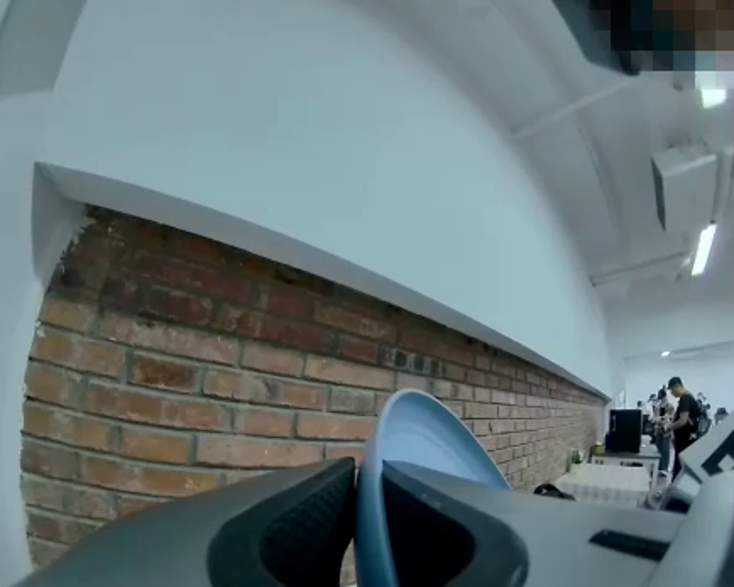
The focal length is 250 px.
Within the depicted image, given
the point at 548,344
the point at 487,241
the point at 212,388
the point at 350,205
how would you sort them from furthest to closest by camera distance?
the point at 548,344 → the point at 487,241 → the point at 350,205 → the point at 212,388

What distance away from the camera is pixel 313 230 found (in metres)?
0.386

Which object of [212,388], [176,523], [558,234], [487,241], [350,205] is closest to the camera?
[176,523]

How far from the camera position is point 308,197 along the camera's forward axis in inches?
15.62

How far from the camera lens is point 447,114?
899 mm

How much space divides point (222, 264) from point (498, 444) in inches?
41.09

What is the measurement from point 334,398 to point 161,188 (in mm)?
456

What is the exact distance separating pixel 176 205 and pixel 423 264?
439 millimetres

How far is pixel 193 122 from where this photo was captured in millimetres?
311

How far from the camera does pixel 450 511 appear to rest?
0.057m

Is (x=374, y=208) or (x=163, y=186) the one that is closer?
(x=163, y=186)

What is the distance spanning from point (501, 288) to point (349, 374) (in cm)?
52.8

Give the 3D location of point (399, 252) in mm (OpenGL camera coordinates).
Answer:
(62, 78, -490)

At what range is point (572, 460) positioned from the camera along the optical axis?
4.696ft

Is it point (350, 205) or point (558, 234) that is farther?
point (558, 234)

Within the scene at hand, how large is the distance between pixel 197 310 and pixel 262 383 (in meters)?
0.171

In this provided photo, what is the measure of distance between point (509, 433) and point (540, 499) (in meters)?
1.092

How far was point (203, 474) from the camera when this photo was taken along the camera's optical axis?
0.299m

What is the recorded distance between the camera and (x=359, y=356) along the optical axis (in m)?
0.547

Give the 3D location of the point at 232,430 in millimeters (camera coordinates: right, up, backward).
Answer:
(-225, -223, -352)

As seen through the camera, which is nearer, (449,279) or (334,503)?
(334,503)

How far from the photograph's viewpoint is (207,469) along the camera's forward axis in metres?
0.305

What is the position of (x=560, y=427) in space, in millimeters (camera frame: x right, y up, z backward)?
(1295, -819, -1315)
